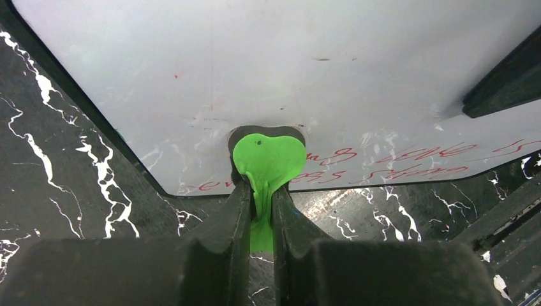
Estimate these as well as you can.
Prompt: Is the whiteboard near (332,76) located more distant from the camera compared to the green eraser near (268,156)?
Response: no

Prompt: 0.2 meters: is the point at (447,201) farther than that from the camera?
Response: yes

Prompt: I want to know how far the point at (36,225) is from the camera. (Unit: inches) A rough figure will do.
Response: 10 inches

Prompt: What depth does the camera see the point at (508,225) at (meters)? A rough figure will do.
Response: 0.29 meters

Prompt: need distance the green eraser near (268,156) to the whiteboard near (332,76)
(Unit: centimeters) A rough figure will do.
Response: 4 centimeters

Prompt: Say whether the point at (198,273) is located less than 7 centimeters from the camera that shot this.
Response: yes

